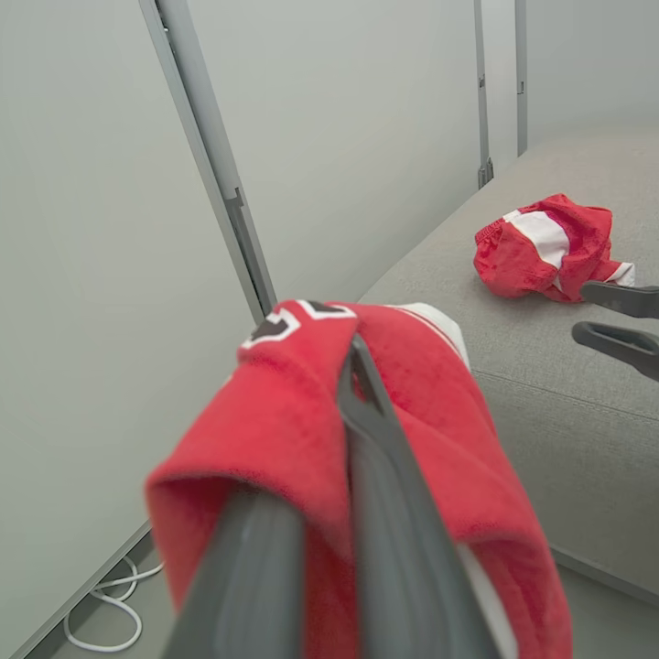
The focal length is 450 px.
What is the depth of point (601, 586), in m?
0.58
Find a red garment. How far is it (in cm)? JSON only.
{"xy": [544, 248], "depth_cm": 49.3}
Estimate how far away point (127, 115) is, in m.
0.62
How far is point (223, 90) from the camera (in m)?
0.73
